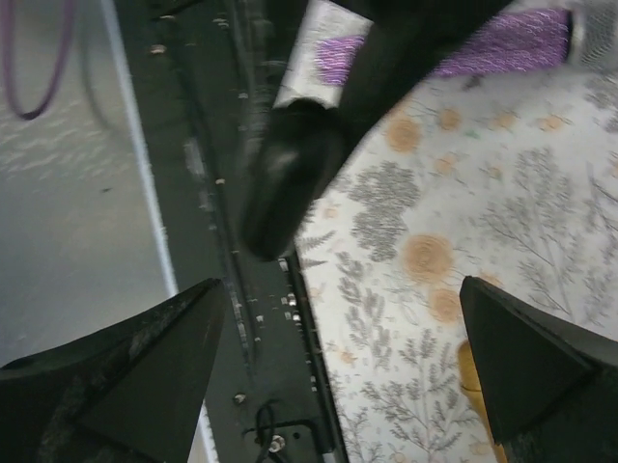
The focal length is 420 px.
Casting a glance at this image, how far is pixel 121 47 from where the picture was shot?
0.448 meters

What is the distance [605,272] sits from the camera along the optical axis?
294 mm

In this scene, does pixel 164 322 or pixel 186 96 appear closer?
pixel 164 322

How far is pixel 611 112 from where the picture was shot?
293 millimetres

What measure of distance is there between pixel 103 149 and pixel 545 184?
427 millimetres

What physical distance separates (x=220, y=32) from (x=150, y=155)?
14.0cm

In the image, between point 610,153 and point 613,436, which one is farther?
point 610,153

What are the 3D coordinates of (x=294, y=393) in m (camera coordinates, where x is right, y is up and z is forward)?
(-0.013, -0.148, 0.382)

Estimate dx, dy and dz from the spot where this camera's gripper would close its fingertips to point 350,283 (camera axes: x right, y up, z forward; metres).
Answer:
(0.024, -0.025, 0.216)

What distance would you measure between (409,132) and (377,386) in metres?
0.220

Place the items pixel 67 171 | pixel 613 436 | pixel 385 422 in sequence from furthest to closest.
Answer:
pixel 67 171 > pixel 385 422 > pixel 613 436

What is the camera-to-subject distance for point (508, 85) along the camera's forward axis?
31.9 cm

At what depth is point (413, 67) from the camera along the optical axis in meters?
0.130

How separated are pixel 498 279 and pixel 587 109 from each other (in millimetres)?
146

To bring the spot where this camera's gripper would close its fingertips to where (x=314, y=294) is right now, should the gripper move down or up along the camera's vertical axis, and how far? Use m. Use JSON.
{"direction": "down", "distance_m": 0.037}

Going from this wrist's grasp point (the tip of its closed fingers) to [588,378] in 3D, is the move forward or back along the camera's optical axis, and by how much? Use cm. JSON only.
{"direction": "back", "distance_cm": 8.1}

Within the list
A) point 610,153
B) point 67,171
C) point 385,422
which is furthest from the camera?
point 67,171

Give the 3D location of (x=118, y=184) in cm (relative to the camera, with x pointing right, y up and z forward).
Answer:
(-19.6, 4.8, 45.0)

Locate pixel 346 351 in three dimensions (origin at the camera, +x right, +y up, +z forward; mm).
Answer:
(33, -106, 366)

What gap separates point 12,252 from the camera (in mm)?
505

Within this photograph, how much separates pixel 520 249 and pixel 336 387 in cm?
19.7

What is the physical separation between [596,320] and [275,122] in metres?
0.296

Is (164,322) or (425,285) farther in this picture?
(425,285)

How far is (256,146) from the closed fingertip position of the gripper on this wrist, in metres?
0.059

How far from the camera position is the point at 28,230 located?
1.626ft

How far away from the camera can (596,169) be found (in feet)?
0.973

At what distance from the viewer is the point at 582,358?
7.2 cm
